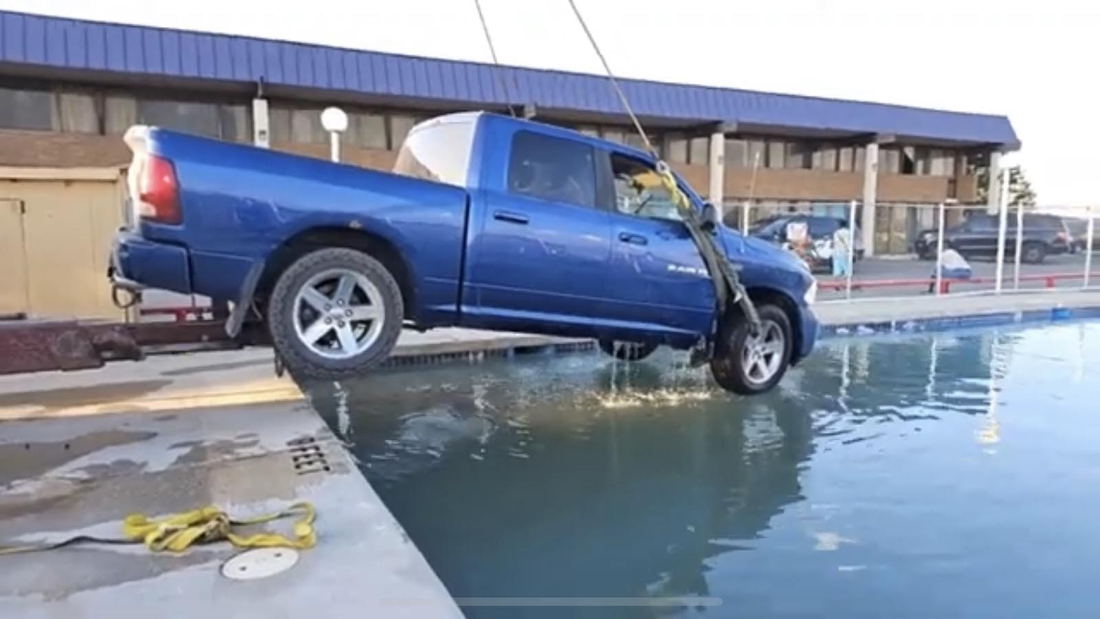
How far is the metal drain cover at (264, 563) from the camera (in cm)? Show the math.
Opposite edges: (220, 567), (299, 559)
Actual size ≈ 28.5 cm
Size in the image = √((299 − 220)² + (567 − 559)²) = 79 px
Focal length ≈ 800 px
Distance = focal length × actual size ÷ size in the image = 800 × 28.5 ÷ 79 = 288.6 cm
